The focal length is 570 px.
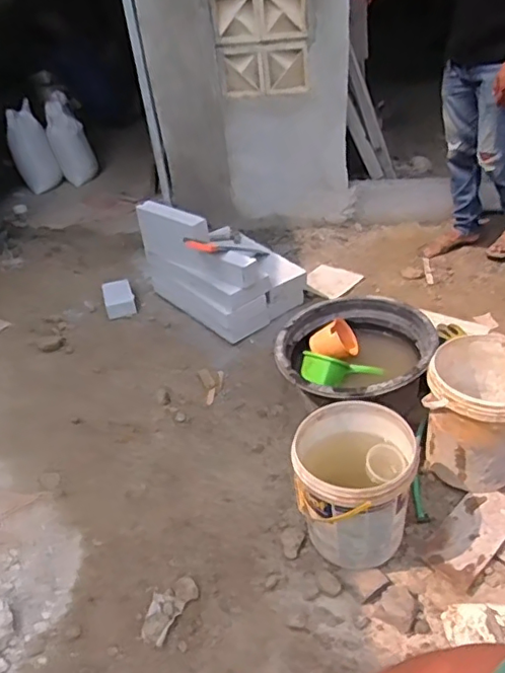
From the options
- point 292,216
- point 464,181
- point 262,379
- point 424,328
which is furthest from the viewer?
point 292,216

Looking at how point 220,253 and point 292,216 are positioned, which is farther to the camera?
point 292,216

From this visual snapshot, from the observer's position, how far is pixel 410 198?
8.720ft

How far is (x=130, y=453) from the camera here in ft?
6.242

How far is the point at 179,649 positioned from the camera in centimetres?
140.7

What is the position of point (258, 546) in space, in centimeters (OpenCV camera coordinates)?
(1.6, 60.5, 161.9)

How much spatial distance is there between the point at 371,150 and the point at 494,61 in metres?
0.808

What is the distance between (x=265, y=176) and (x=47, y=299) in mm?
1126

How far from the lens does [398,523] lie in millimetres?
1459

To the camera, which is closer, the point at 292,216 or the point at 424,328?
the point at 424,328

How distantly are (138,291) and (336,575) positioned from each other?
5.055 ft

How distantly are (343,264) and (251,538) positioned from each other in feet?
4.592

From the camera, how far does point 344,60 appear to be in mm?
2428

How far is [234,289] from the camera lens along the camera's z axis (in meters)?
2.101

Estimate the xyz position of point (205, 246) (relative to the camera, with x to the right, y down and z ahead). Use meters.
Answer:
(-0.171, -0.325, 2.129)

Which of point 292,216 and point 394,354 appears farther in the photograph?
point 292,216

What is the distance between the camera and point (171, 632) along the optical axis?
143.6 centimetres

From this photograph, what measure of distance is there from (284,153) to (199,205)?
0.459 meters

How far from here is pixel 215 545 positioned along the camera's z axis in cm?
163.2

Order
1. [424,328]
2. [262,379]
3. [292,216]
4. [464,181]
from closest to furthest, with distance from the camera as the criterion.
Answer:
[424,328] < [262,379] < [464,181] < [292,216]

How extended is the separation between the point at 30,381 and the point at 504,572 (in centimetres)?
171.0

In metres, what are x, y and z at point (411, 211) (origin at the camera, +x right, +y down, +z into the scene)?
(0.737, -0.579, 2.674)

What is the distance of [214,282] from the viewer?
2130mm
